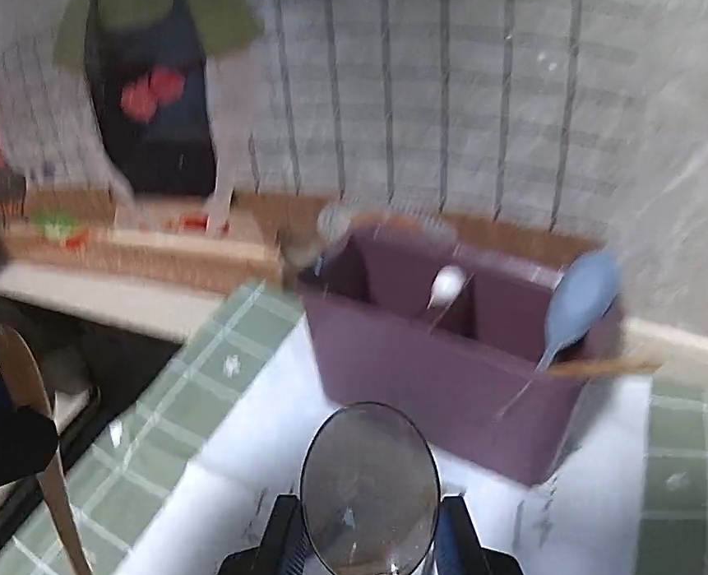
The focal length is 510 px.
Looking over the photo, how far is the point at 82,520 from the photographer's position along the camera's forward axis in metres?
0.285

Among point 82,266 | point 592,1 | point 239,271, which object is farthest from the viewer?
point 82,266

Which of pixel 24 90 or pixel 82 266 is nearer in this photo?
pixel 24 90

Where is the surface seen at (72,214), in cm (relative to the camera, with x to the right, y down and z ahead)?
(-35.1, -10.6, 56.5)

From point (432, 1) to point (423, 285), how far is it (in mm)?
197

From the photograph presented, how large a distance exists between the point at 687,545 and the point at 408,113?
1.100 feet

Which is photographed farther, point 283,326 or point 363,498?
point 283,326

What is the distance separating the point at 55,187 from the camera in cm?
55.5

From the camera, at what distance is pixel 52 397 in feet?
1.273

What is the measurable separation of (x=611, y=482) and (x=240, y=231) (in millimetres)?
375

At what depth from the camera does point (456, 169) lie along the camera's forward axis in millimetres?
348

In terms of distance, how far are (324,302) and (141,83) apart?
29.1 centimetres

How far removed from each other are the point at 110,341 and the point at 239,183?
0.198 metres

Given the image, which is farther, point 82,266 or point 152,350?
point 82,266

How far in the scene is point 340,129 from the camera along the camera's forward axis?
368 millimetres

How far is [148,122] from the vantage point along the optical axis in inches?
17.27

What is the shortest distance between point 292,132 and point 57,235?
0.397m

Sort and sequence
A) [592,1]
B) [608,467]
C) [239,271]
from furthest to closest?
1. [239,271]
2. [608,467]
3. [592,1]

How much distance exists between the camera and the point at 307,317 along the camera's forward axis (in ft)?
1.082

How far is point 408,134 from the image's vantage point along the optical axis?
1.143ft

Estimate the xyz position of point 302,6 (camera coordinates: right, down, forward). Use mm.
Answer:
(-38, -204, 323)

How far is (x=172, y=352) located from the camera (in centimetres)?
43.2

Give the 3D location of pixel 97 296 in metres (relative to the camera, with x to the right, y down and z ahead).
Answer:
(-0.299, 0.000, 0.539)
